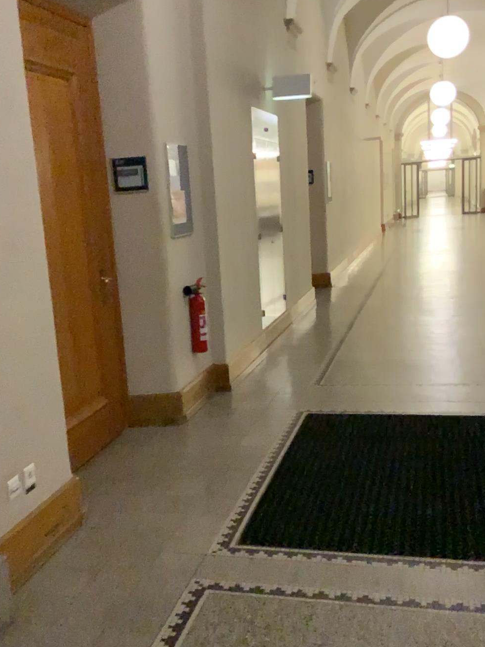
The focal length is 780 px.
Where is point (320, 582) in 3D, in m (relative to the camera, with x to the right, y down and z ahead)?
(0.30, 0.98, 2.95)

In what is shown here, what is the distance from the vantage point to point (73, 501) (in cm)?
363

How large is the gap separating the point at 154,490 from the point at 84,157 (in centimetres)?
193

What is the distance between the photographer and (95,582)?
9.98ft

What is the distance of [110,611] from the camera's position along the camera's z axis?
2.81 metres

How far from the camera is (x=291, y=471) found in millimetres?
4146

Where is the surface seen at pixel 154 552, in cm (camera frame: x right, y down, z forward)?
(-37, 98, 328)

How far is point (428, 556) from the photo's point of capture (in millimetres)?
3112

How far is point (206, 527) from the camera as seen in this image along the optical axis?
3.49 metres

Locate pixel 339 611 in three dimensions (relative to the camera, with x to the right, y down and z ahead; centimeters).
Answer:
(34, 102, 274)

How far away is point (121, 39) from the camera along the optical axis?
4.75 m

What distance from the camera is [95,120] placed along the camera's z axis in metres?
4.74

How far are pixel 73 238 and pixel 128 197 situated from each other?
735 millimetres

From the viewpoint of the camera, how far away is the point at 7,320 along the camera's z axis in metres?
3.08
